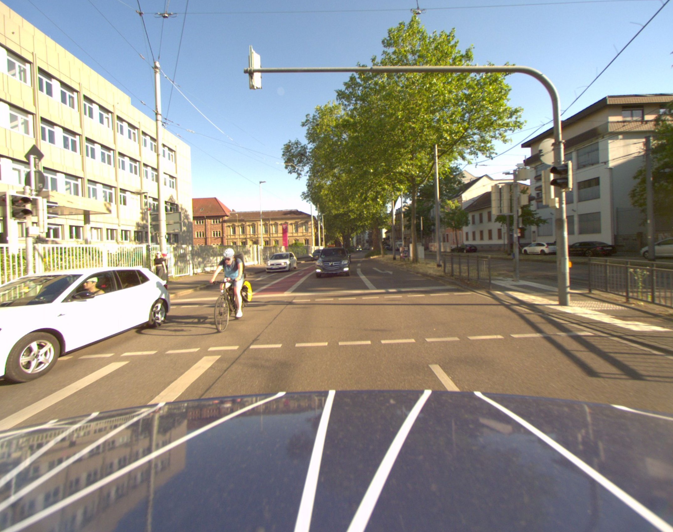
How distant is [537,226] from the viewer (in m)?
39.2

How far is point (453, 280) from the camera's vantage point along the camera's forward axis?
11077mm

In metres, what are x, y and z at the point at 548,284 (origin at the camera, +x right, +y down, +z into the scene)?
(7.69, 0.64, 10.49)

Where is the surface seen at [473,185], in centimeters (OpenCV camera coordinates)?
(2904, -1708, 5985)

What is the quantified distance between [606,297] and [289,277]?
13991mm

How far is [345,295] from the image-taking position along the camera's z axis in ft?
32.4

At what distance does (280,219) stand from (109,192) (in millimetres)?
44603

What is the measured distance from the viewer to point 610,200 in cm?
2901

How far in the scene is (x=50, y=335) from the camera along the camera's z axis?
3.98 m

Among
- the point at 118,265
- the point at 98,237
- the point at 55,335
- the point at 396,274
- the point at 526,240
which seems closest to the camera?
the point at 55,335

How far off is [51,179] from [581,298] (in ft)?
131

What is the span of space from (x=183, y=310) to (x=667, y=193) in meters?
38.5

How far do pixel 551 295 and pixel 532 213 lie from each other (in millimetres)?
33370

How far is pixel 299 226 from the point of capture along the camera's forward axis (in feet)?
253

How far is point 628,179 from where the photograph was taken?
1137 inches

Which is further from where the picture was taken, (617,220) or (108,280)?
(617,220)

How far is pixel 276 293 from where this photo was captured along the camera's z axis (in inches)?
437

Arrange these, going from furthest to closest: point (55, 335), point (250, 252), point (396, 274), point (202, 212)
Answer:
point (202, 212), point (250, 252), point (396, 274), point (55, 335)

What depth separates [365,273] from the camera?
16.7 metres

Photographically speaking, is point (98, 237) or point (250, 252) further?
point (98, 237)

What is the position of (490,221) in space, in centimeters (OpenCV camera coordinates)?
(2709, -804, 5022)

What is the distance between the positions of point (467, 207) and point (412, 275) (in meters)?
51.5

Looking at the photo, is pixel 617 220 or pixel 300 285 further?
pixel 617 220
